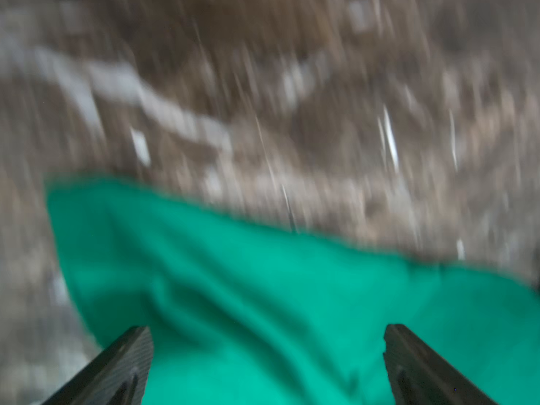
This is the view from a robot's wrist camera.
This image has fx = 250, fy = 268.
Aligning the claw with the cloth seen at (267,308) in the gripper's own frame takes 0.1 cm to the right and 3.0 cm down.
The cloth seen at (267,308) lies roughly 4.8 cm from the fingertips.
